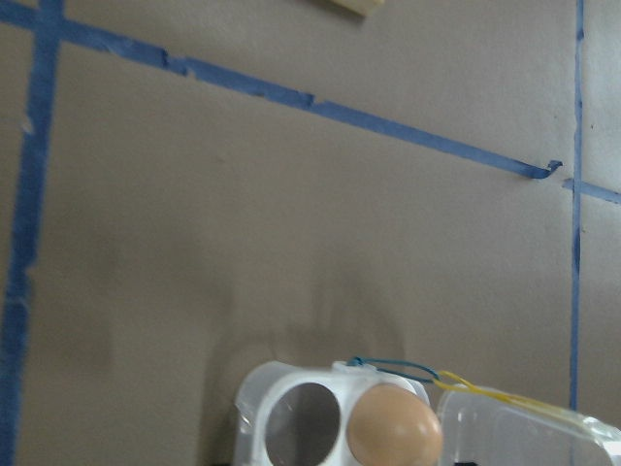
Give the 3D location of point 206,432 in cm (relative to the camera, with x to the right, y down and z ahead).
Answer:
(-5.2, 9.7, 22.3)

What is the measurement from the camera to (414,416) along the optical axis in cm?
22.2

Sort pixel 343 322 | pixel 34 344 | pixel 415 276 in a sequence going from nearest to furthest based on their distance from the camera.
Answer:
pixel 34 344
pixel 343 322
pixel 415 276

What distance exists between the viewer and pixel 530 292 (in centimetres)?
35.9

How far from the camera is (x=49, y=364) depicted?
19.0cm

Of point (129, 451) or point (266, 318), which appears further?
point (266, 318)

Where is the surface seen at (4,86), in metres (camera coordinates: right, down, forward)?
(-0.127, -0.061, 0.185)

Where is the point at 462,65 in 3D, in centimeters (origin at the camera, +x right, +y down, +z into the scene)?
(11.0, -12.3, 32.7)

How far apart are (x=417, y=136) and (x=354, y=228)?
0.082m

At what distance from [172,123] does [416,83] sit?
16.9 cm

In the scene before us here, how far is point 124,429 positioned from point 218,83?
0.173m

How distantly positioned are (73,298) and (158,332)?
40 millimetres

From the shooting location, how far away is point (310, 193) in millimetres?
258

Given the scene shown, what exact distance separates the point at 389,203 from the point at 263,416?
0.149 meters

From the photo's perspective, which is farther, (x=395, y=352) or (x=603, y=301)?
(x=603, y=301)

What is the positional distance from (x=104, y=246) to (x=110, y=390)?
0.213 ft

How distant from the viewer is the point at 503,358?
0.339 m

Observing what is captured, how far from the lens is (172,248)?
21.8 cm

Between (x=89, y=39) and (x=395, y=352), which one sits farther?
(x=395, y=352)

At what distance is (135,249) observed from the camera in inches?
8.25

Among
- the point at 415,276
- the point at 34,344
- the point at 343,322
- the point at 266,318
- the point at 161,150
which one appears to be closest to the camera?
the point at 34,344

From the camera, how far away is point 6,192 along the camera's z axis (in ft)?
0.606

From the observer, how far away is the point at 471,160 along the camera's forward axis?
0.328 metres
